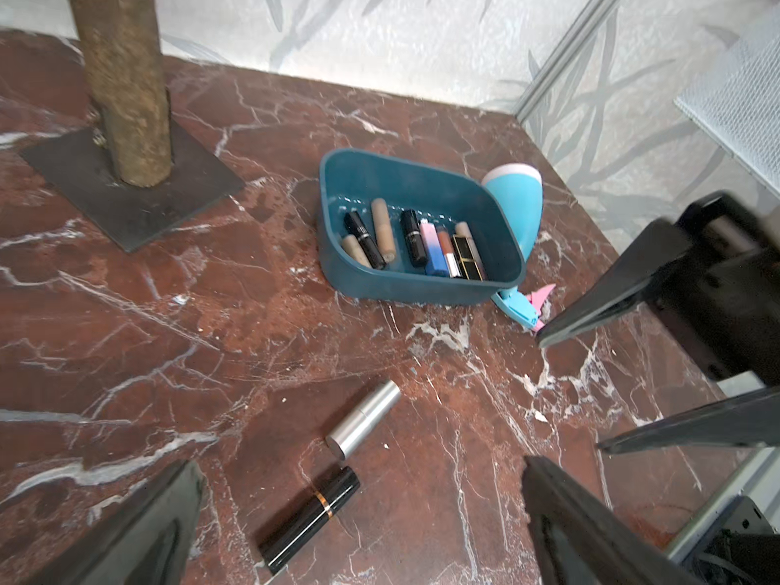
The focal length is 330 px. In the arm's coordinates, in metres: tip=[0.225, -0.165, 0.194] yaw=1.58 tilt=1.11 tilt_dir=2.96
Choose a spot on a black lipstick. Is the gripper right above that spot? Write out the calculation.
Black lipstick: at (310, 519)
Spot straight below the gripper: (267, 508)
Error right in the image ~ 0.029 m
Error up in the image ~ -0.006 m
Image right, in the arm's axes = (cos(yaw), sin(yaw)) = (cos(1.58), sin(1.58)) = (-0.009, 1.000)
Image up, in the arm's axes = (-sin(yaw), cos(yaw)) = (-1.000, -0.009)
Move = error right * image right + error up * image up = 0.029 * (-0.009, 1.000) + (-0.006) * (-1.000, -0.009) = (0.006, 0.029) m
Target = tip + move = (0.225, -0.165) + (0.006, 0.029) = (0.231, -0.136) m
Distance to move = sqrt(0.006**2 + 0.029**2) = 0.030 m
Lined up (within 0.02 m)? 0.030 >= 0.02, so no
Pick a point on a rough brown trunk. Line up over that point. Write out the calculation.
Rough brown trunk: at (123, 85)
Spot straight below the gripper: (267, 508)
Error right in the image ~ -0.162 m
Error up in the image ~ 0.251 m
Image right, in the arm's axes = (cos(yaw), sin(yaw)) = (cos(1.58), sin(1.58)) = (-0.009, 1.000)
Image up, in the arm's axes = (-sin(yaw), cos(yaw)) = (-1.000, -0.009)
Move = error right * image right + error up * image up = -0.162 * (-0.009, 1.000) + 0.251 * (-1.000, -0.009) = (-0.250, -0.164) m
Target = tip + move = (0.225, -0.165) + (-0.250, -0.164) = (-0.025, -0.329) m
Distance to move = sqrt((-0.250)**2 + (-0.164)**2) = 0.299 m
Already lined up (within 0.02 m)? 0.299 >= 0.02, so no
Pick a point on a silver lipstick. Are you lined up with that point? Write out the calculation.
Silver lipstick: at (364, 418)
Spot straight below the gripper: (267, 508)
Error right in the image ~ 0.069 m
Error up in the image ~ 0.060 m
Image right, in the arm's axes = (cos(yaw), sin(yaw)) = (cos(1.58), sin(1.58)) = (-0.009, 1.000)
Image up, in the arm's axes = (-sin(yaw), cos(yaw)) = (-1.000, -0.009)
Move = error right * image right + error up * image up = 0.069 * (-0.009, 1.000) + 0.060 * (-1.000, -0.009) = (-0.061, 0.068) m
Target = tip + move = (0.225, -0.165) + (-0.061, 0.068) = (0.164, -0.097) m
Distance to move = sqrt((-0.061)**2 + 0.068**2) = 0.091 m
Lined up (within 0.02 m)? 0.091 >= 0.02, so no
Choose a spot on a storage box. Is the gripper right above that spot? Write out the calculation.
Storage box: at (399, 292)
Spot straight below the gripper: (267, 508)
Error right in the image ~ 0.105 m
Error up in the image ~ 0.179 m
Image right, in the arm's axes = (cos(yaw), sin(yaw)) = (cos(1.58), sin(1.58)) = (-0.009, 1.000)
Image up, in the arm's axes = (-sin(yaw), cos(yaw)) = (-1.000, -0.009)
Move = error right * image right + error up * image up = 0.105 * (-0.009, 1.000) + 0.179 * (-1.000, -0.009) = (-0.180, 0.103) m
Target = tip + move = (0.225, -0.165) + (-0.180, 0.103) = (0.045, -0.062) m
Distance to move = sqrt((-0.180)**2 + 0.103**2) = 0.207 m
Lined up (within 0.02 m)? 0.207 >= 0.02, so no
